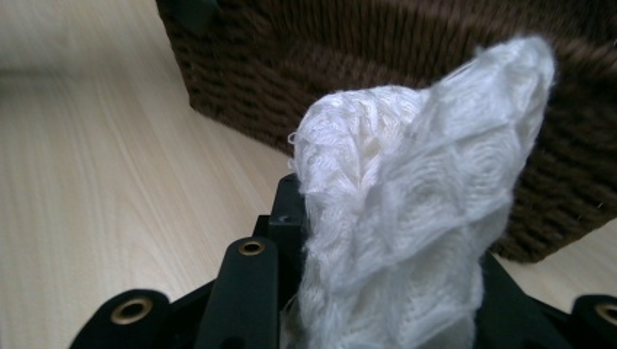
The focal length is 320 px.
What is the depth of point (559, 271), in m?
0.178
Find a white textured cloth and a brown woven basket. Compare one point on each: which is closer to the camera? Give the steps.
White textured cloth: at (408, 163), depth ≈ 6.3 cm
Brown woven basket: at (284, 51), depth ≈ 16.2 cm
Compare the depths: 6.3 < 16.2
Closer: white textured cloth
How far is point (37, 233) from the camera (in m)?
0.188
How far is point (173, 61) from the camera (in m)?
0.296
